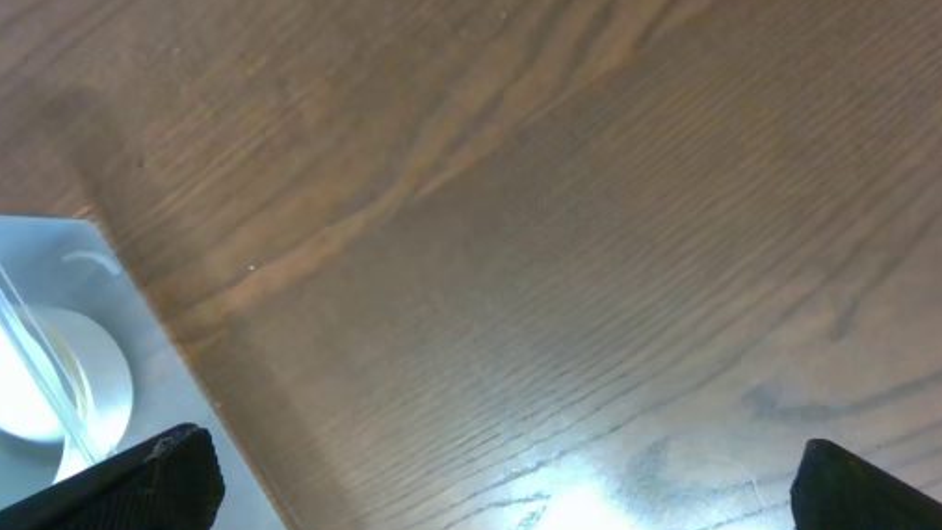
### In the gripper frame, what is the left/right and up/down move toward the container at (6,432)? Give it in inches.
Left 11.7 in, down 6.8 in

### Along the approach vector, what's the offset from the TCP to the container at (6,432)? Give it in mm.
Around 210 mm

